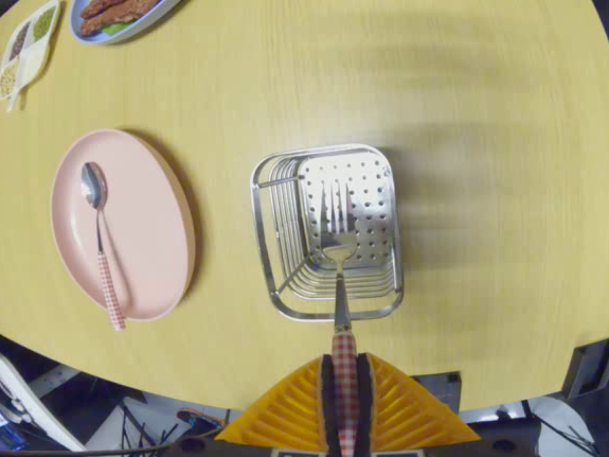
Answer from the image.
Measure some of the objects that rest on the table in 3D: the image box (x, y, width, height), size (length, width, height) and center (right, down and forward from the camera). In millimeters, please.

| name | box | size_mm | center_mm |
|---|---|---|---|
| pink oval plate | [50, 129, 145, 192] | [219, 207, 21] | [-206, 2, 321] |

